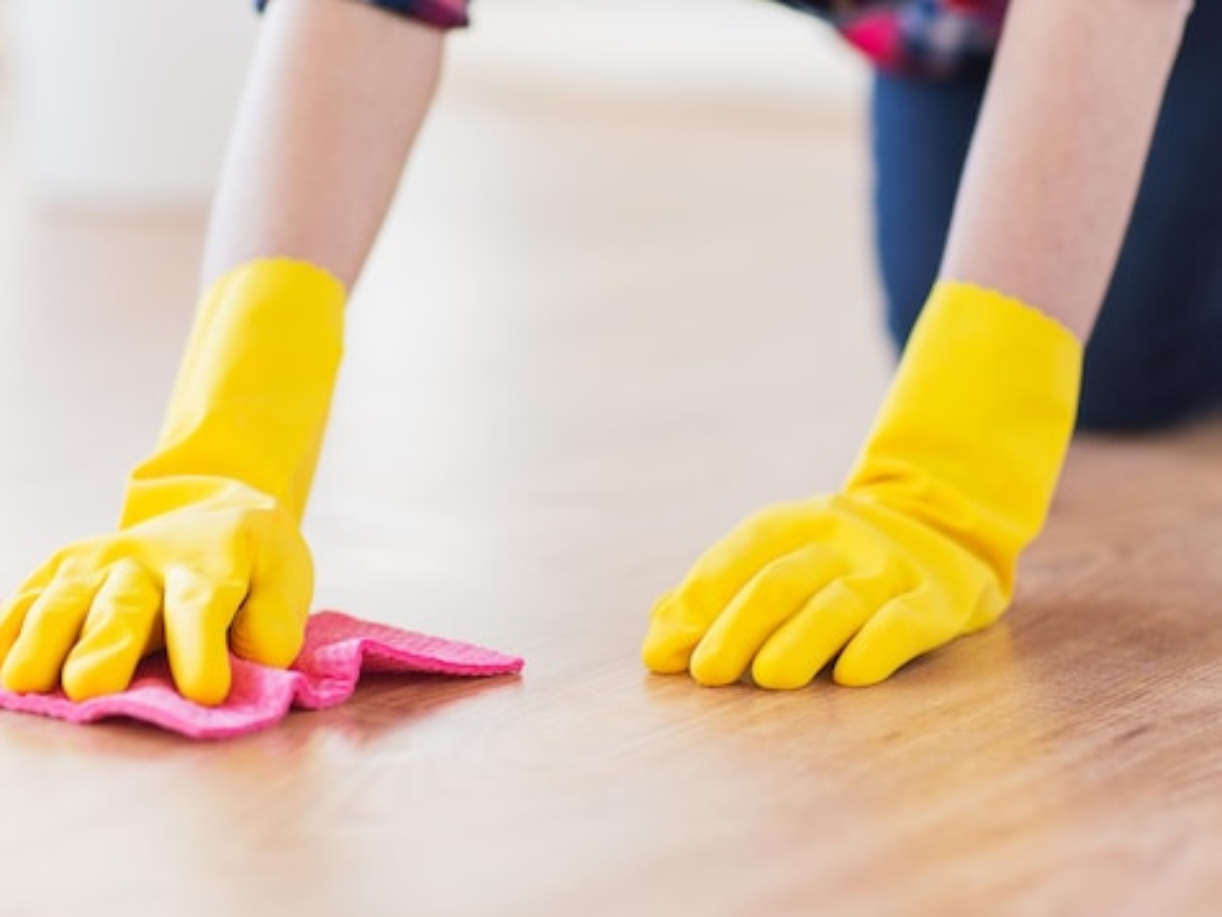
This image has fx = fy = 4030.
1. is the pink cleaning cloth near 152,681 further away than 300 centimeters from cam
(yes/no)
No
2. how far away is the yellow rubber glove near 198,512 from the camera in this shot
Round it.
About 183 centimeters
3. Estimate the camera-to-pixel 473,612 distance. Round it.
About 196 centimeters
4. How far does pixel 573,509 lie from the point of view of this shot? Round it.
About 219 centimeters
